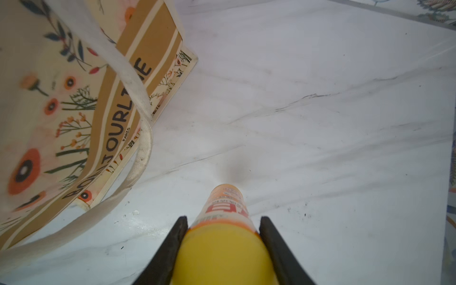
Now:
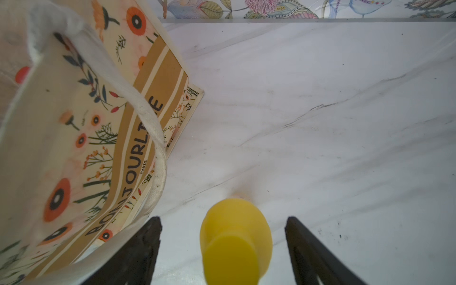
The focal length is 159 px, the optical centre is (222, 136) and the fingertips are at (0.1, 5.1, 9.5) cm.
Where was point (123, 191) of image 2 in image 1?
[103, 159]
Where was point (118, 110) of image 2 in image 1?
[98, 71]
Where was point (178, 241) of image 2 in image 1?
[159, 206]
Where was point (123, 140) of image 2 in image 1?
[104, 107]
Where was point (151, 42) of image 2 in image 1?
out of view
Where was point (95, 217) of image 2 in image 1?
[72, 184]
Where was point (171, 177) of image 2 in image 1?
[155, 146]
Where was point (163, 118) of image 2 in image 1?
[150, 84]
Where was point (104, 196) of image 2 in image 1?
[81, 164]
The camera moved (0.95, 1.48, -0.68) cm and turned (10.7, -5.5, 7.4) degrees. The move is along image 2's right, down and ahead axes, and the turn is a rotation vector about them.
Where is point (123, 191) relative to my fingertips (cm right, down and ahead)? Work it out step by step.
Match in image 1: (103, 159)
Lens distortion: small, but non-square pixels can throw off triangulation
Depth by eye ≈ 21.0 cm
Right of the camera ≈ -13.0 cm
Down from the camera ≈ 6.8 cm
From the fingertips = (right, down, depth) − fingertips = (-13.0, 6.8, 21.0) − (0.1, 5.1, 9.5) = (-13.1, 1.7, 11.5) cm
Between the fingers? no
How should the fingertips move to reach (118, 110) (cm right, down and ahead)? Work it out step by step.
Match in image 1: (98, 71)
Lens distortion: small, but non-square pixels can throw off triangulation
Depth by eye ≈ 16.7 cm
Right of the camera ≈ -10.9 cm
Down from the camera ≈ -2.5 cm
From the fingertips = (right, down, depth) − fingertips = (-10.9, -2.5, 16.7) − (0.1, 5.1, 9.5) = (-11.0, -7.6, 7.2) cm
Between the fingers? no
